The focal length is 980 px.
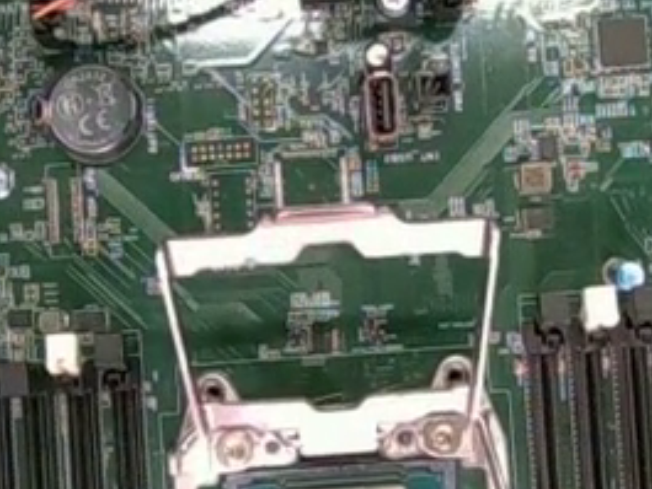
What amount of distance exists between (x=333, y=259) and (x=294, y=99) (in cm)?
3.8

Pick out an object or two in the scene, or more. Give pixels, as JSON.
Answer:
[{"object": "cpu cover", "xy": [330, 239]}]

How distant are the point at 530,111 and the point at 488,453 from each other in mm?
78

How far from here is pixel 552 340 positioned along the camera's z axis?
21.5 cm

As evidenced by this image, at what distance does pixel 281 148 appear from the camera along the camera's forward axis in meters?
0.225

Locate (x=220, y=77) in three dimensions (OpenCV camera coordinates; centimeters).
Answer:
(-2.5, -3.9, 22.6)

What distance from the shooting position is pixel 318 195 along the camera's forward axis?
22.5 cm

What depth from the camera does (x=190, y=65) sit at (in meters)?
0.226

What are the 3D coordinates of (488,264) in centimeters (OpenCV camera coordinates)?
(3.6, 0.5, 22.0)

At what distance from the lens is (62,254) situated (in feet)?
0.733

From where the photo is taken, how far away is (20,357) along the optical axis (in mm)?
222

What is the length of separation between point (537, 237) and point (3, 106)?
12.7 cm

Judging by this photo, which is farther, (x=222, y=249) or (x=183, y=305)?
(x=183, y=305)

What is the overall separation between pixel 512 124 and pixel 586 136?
1.7 centimetres

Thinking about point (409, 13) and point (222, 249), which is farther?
point (409, 13)

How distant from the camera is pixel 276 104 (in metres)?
0.226

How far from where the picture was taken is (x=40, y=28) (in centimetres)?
21.2
